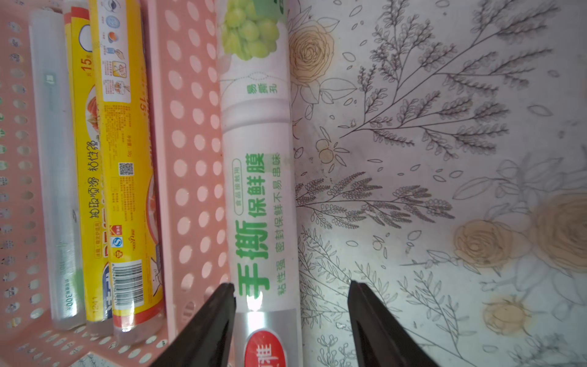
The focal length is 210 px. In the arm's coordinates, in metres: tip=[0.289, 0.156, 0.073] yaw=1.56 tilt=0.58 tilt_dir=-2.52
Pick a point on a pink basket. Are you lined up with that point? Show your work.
Pink basket: pixel (180, 22)
Spot straight below the gripper: (322, 252)
Error right in the image ~ -0.067 m
Error up in the image ~ 0.134 m
Image right, in the arm's axes = (cos(yaw), sin(yaw)) = (cos(1.56), sin(1.56)) = (0.011, 1.000)
Image up, in the arm's axes = (-sin(yaw), cos(yaw)) = (-1.000, 0.011)
Move = error right * image right + error up * image up = -0.067 * (0.011, 1.000) + 0.134 * (-1.000, 0.011) = (-0.135, -0.066) m
New position = tip + move = (0.289, 0.156) + (-0.135, -0.066) = (0.154, 0.090) m
Distance to move = sqrt((-0.135)**2 + (-0.066)**2) = 0.150 m
Lined up (within 0.02 m)? 0.150 >= 0.02, so no
